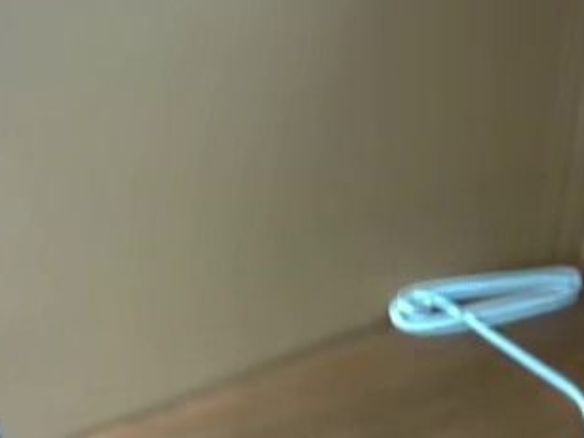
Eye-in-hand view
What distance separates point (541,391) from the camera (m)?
That's 0.586 metres.
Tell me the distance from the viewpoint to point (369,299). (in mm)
671 millimetres or so.
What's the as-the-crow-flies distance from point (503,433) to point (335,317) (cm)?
The distance is about 20.6 centimetres.
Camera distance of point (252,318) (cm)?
Looks like 63.3 centimetres.
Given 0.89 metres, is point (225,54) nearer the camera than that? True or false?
true
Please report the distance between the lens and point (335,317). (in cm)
About 67.3 centimetres from the camera.
